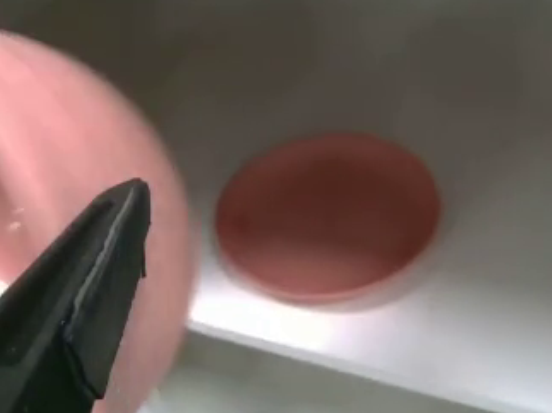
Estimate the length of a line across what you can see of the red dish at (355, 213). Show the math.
Physical span ~ 17.2 cm
Endpoints: (218, 236), (439, 200)
Apparent span = sqrt((439 - 218)**2 + (236 - 200)**2) = 224 px
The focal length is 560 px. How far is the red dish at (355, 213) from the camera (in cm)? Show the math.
Distance from the camera = focal length * physical span / apparent span = 560 * 17.2 / 224 = 43.0 cm
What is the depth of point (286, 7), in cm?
70.7
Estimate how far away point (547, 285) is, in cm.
39.7
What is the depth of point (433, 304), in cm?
39.4
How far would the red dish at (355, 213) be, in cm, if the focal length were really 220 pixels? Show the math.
Distance from the camera = focal length * physical span / apparent span = 220 * 17.2 / 224 = 16.9 cm
